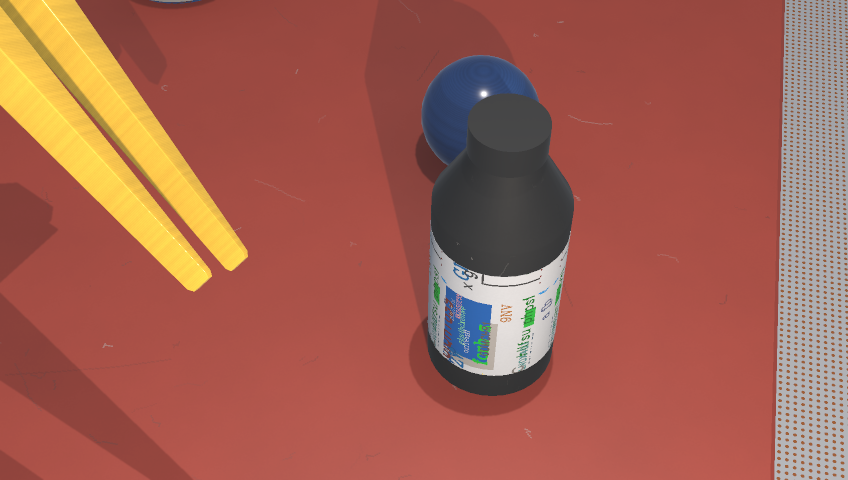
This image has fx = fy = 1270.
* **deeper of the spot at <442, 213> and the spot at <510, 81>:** The spot at <510, 81>
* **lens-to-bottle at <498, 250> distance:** 46.3 centimeters
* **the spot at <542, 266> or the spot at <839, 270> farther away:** The spot at <839, 270>
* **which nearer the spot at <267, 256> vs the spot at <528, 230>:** The spot at <528, 230>
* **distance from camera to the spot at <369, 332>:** 55.4 centimeters
